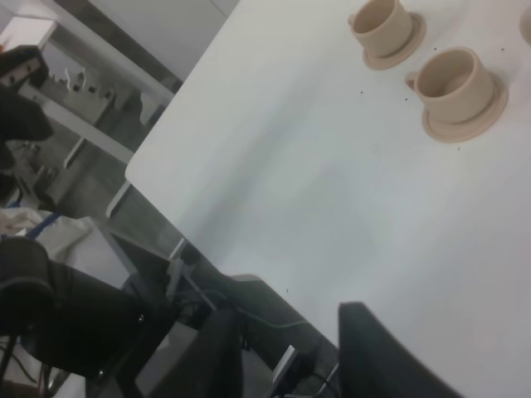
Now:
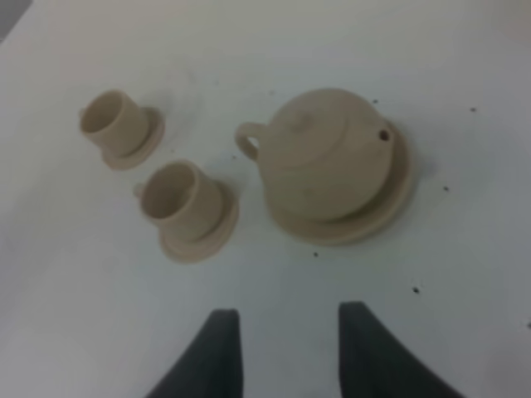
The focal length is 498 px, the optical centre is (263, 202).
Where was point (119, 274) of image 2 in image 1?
[380, 152]
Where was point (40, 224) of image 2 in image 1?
[305, 116]
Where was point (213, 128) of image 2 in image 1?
[480, 27]
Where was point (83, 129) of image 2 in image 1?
[355, 30]
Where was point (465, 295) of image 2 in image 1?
out of view
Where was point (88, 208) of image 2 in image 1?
[349, 102]
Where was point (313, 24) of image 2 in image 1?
out of view
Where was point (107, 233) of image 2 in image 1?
[368, 121]
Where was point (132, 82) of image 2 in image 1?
out of view
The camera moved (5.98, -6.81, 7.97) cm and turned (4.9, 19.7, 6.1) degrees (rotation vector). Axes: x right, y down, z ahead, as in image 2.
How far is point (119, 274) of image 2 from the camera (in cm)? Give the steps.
Match in image 1: (380, 152)
Lens distortion: small
Corrected for the turn = (380, 152) rotated by (-4.9, -19.7, -6.1) degrees = (203, 193)
Parallax in x = 203 - 119 = 84 px
Pixels from centre = 203 - 263 = -60 px
Depth = (focal length * move right - pixels from centre * move ahead) / parallax = (498 * 5.98 - (-60) * 7.97) / 84 = (2978.04 - (-478.2)) / 84 = 3456.24 / 84 = 41.1 cm
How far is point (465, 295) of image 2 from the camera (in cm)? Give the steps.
Match in image 1: out of view, so can't triangulate
Depth by eye ~ 27.7 cm
